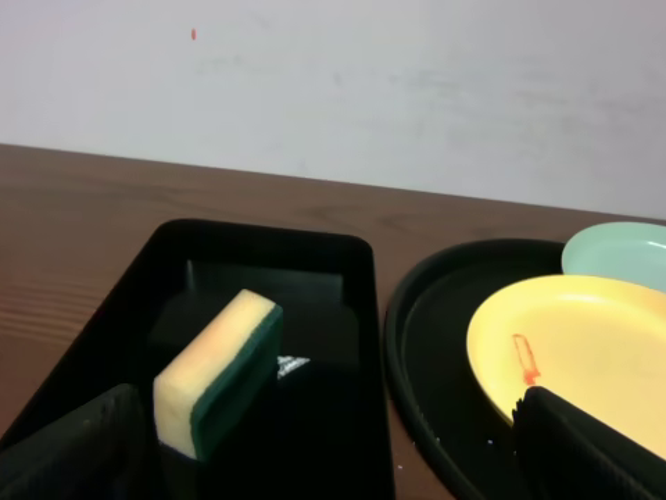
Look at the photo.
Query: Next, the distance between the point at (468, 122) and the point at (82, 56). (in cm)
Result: approx. 49.2 centimeters
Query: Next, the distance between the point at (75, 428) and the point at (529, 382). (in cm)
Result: approx. 31.0 centimeters
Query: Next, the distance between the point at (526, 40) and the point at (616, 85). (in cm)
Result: approx. 12.4 centimeters
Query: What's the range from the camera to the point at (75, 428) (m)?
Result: approx. 0.079 meters
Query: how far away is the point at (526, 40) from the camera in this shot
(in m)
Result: approx. 0.516 meters
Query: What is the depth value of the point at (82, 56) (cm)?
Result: approx. 56.0 centimeters
